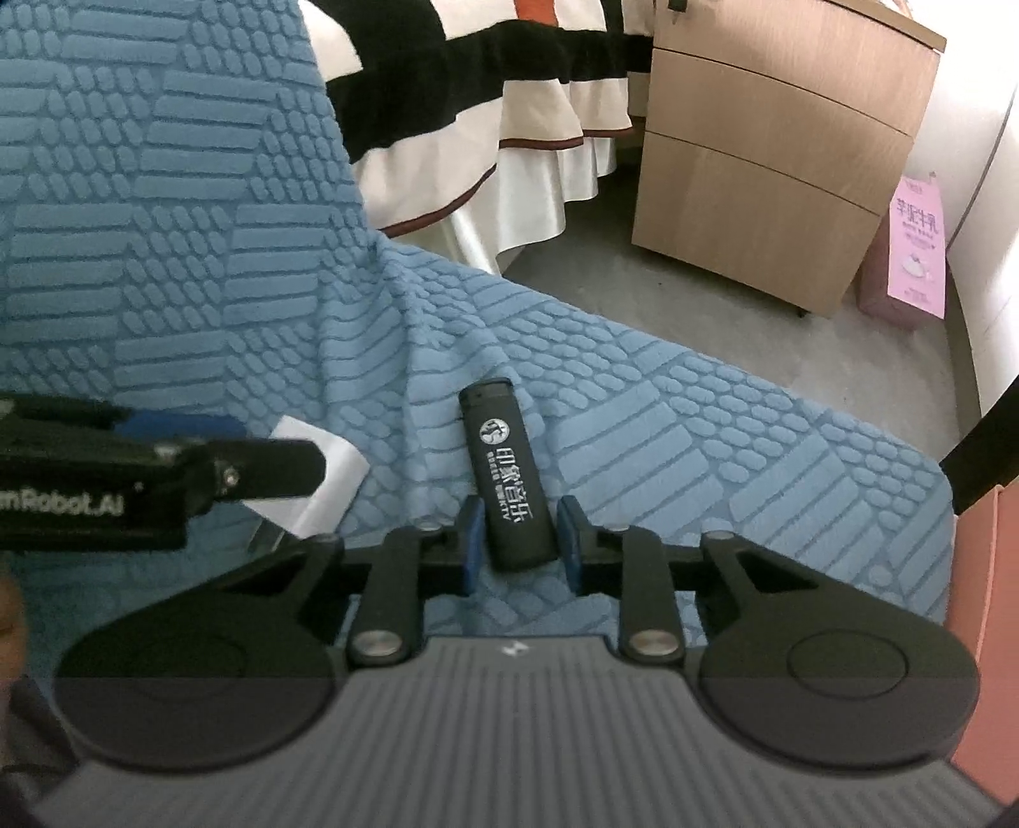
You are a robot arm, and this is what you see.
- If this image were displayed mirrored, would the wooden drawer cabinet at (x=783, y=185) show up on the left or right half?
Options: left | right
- left
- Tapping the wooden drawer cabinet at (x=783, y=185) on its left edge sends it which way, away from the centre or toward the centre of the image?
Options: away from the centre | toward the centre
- away from the centre
